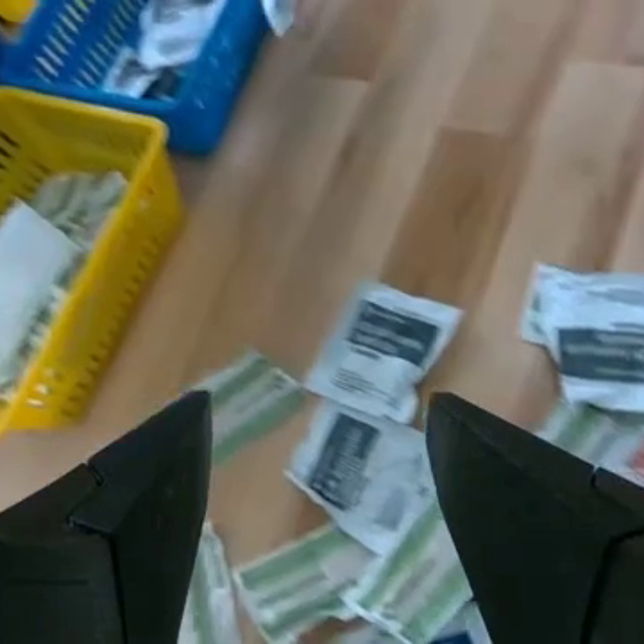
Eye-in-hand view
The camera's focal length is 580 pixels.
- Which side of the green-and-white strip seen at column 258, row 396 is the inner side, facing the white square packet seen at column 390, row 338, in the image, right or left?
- Right
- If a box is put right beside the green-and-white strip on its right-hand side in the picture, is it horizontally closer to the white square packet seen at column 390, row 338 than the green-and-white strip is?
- Yes
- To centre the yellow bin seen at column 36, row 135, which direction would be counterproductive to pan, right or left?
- Right
